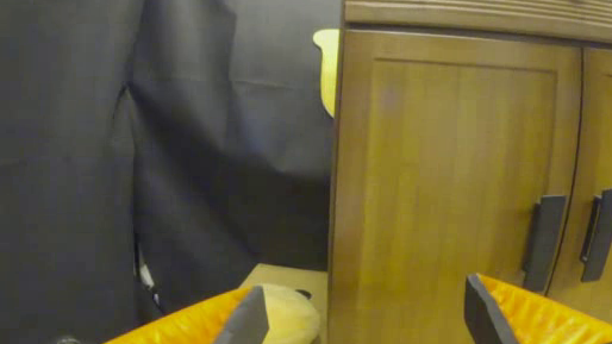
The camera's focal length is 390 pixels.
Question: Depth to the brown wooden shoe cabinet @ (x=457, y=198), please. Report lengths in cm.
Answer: I'd say 40.3 cm.

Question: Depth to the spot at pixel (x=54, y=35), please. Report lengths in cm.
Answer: I'd say 68.9 cm.

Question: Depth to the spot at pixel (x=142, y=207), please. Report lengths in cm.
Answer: I'd say 106.0 cm.

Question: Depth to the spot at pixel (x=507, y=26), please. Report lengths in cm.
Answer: I'd say 34.3 cm.

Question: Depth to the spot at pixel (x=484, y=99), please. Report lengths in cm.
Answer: I'd say 37.3 cm.

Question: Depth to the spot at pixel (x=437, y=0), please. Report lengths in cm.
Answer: I'd say 35.2 cm.

